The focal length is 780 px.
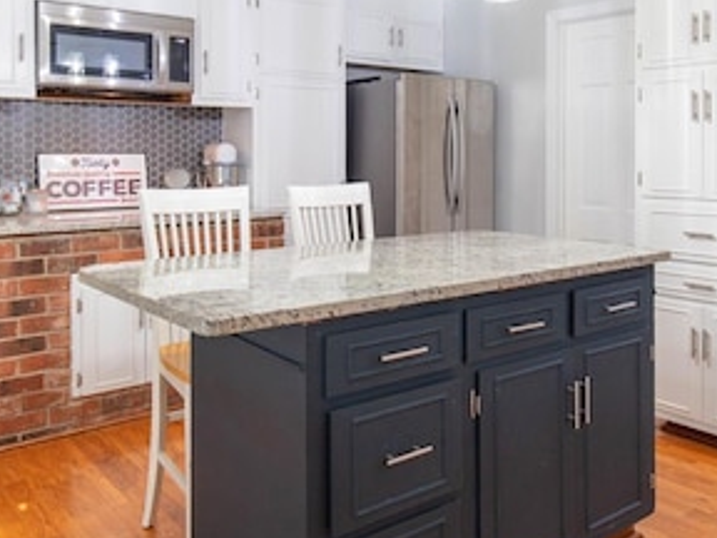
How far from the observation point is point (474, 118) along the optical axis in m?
4.61

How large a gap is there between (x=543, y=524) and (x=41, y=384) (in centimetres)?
224

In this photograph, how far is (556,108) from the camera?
447 centimetres

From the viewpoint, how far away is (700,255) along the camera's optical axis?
10.2ft

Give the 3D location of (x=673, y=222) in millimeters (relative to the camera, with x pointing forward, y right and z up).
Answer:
(3219, 1336, 200)

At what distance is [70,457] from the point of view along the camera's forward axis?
3274 mm

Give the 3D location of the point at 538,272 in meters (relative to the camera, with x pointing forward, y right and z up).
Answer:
(1.96, 0.46, 0.00)

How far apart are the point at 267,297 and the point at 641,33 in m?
2.40

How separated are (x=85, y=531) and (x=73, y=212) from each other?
1.79 m

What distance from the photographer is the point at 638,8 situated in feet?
10.7

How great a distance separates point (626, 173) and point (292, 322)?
3145mm

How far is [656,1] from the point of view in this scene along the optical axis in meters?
3.16

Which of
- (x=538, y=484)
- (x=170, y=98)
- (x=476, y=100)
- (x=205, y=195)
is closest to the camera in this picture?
(x=538, y=484)

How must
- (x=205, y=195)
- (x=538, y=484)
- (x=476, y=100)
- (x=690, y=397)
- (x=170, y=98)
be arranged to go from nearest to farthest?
(x=538, y=484), (x=205, y=195), (x=690, y=397), (x=170, y=98), (x=476, y=100)

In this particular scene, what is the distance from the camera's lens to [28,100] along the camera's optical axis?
12.3 feet

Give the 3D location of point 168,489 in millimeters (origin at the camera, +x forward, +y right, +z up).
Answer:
(2935, -675, -775)

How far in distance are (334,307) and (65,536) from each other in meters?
1.57

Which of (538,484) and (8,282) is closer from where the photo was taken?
(538,484)

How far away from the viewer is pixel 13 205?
3773mm

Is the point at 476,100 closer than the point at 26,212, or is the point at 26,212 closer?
the point at 26,212

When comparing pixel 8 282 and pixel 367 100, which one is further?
pixel 367 100

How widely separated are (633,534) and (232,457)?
1.37 metres

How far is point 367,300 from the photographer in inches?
63.9
